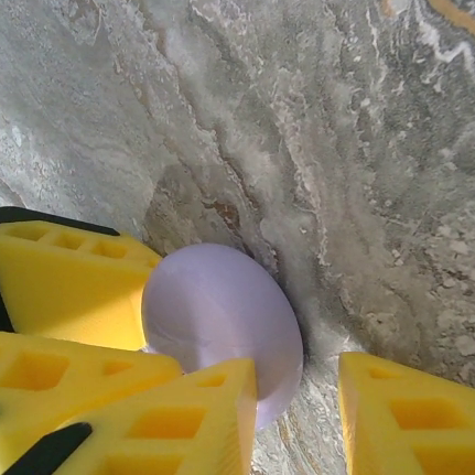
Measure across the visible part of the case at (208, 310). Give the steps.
True size ≈ 4.6 cm
Edge pixels: (152, 270), (301, 377)
Apparent size = √((301 − 152)² + (377 − 270)²) = 183 px
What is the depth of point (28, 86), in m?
0.185
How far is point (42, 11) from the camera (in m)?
0.160
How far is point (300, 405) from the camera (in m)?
0.114
